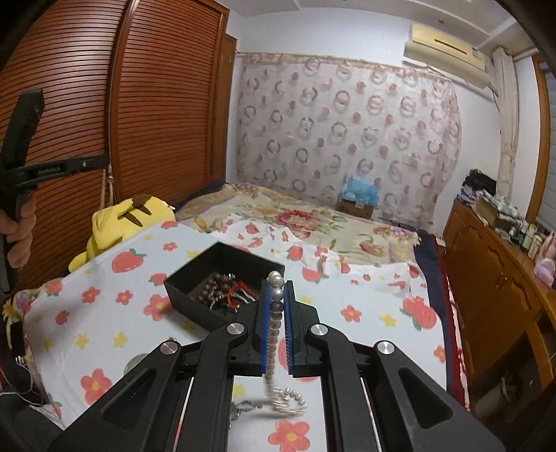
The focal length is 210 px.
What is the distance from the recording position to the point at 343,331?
0.28m

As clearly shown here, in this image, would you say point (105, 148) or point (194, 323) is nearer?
point (194, 323)

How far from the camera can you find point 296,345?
0.07 m

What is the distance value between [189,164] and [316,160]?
1.28m

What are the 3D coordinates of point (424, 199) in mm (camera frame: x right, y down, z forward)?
(1405, -333, 1671)

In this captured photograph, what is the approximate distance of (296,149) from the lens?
2031 millimetres

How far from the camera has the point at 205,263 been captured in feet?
1.11

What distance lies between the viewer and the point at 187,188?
1.24 metres

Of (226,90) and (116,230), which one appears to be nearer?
(116,230)

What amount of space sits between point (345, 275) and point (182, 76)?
4.237ft

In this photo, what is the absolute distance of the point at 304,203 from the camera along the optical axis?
1.48 meters

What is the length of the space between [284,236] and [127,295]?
764 mm

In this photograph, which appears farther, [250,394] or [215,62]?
[215,62]

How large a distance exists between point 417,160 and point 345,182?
0.77 m

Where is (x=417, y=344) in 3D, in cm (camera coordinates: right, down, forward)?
(21.7, 16.9, 24.5)

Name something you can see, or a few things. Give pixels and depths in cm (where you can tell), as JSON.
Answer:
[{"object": "black jewelry box", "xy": [222, 289], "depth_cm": 30.5}, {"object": "pearl necklace", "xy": [276, 313]}, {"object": "strawberry-print cloth", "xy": [104, 313], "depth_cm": 24.3}]

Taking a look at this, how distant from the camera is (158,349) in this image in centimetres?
6.3

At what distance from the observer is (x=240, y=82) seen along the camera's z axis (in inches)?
74.64
